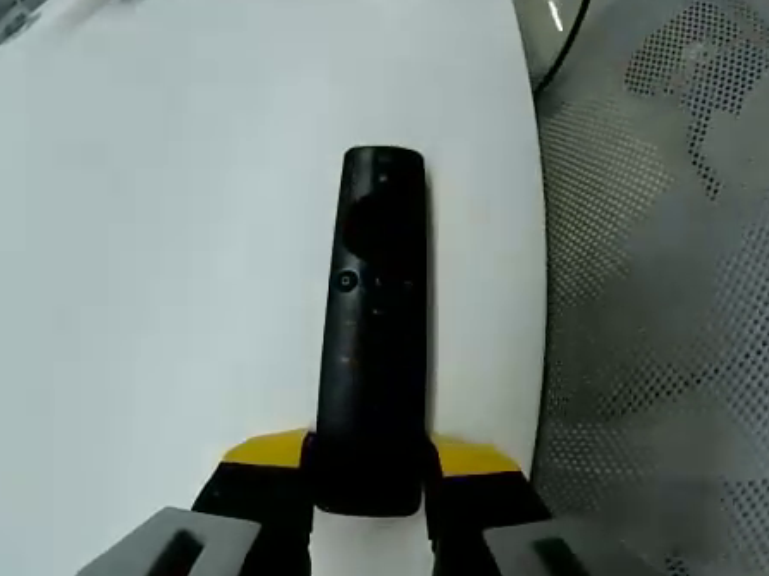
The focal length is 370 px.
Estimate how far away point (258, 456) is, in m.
0.08
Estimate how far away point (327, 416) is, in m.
0.11
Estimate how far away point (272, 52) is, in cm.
22.4
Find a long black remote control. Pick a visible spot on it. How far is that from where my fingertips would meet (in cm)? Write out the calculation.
Where the fingertips would meet: pixel (366, 389), depth ≈ 12.4 cm
Long black remote control: pixel (369, 442), depth ≈ 10.9 cm
Forward = object depth - fingertip depth = 10.9 - 12.4 = -1.5 cm
Right of the fingertips ≈ 0.1 cm
Down from the fingertips ≈ 1.4 cm
Straight-line distance = sqrt(forward^2 + right^2 + down^2) = sqrt((-1.5)^2 + 0.1^2 + 1.4^2) = 2.1 cm
